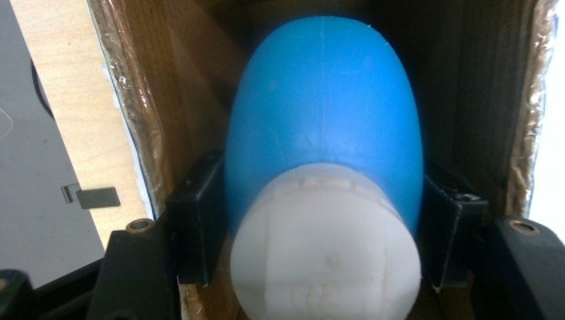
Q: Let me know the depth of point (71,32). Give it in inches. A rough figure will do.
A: approx. 10 in
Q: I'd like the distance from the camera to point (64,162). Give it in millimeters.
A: approx. 1038 mm
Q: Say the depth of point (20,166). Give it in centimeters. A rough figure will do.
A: approx. 106 cm
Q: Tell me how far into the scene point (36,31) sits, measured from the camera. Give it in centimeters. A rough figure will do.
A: approx. 25 cm
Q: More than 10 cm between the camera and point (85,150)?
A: yes
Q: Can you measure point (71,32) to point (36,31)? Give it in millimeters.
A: approx. 33 mm
